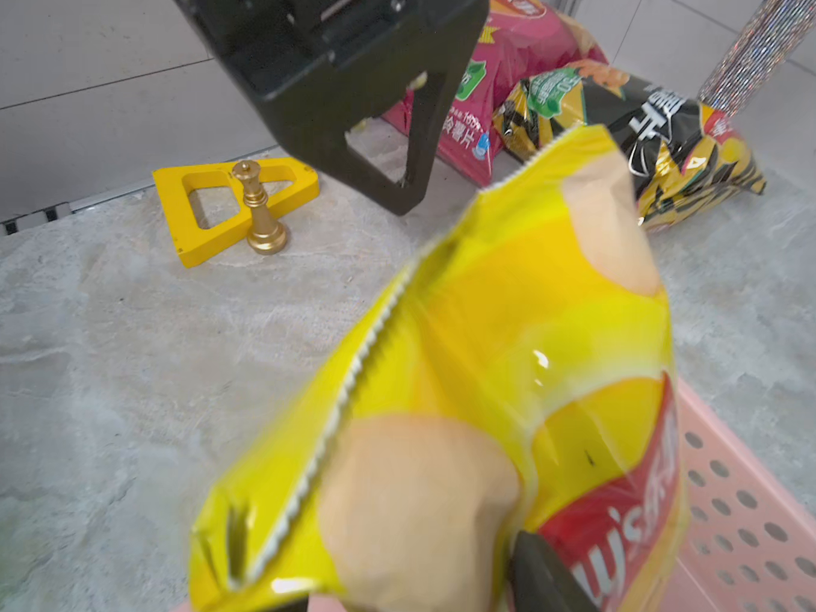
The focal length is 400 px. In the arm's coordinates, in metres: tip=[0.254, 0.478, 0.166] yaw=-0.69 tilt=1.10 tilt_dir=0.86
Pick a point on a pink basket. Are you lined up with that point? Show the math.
Pink basket: pixel (767, 593)
Spot straight below the gripper: (399, 600)
Gap right in the picture ≈ 0.174 m
Gap up in the picture ≈ 0.003 m
Picture right, in the arm's axes = (cos(yaw), sin(yaw)) = (cos(-0.69), sin(-0.69)) = (0.771, -0.637)
Picture up, in the arm's axes = (-sin(yaw), cos(yaw)) = (0.637, 0.771)
Move = gap right × picture right + gap up × picture up = 0.174 × (0.771, -0.637) + 0.003 × (0.637, 0.771) = (0.136, -0.109) m
New position = tip + move = (0.254, 0.478) + (0.136, -0.109) = (0.390, 0.369) m
Distance to move = √(0.136² + (-0.109)²) = 0.174 m
Lined up (within 0.02 m)? 0.174 ≥ 0.02, so no
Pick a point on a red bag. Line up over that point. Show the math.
Red bag: pixel (531, 39)
Spot straight below the gripper: (399, 600)
Gap right in the picture ≈ 0.103 m
Gap up in the picture ≈ 0.383 m
Picture right, in the arm's axes = (cos(yaw), sin(yaw)) = (cos(-0.69), sin(-0.69)) = (0.771, -0.637)
Picture up, in the arm's axes = (-sin(yaw), cos(yaw)) = (0.637, 0.771)
Move = gap right × picture right + gap up × picture up = 0.103 × (0.771, -0.637) + 0.383 × (0.637, 0.771) = (0.323, 0.230) m
New position = tip + move = (0.254, 0.478) + (0.323, 0.230) = (0.577, 0.708) m
Distance to move = √(0.323² + 0.230²) = 0.397 m
Already lined up (within 0.02 m)? 0.397 ≥ 0.02, so no
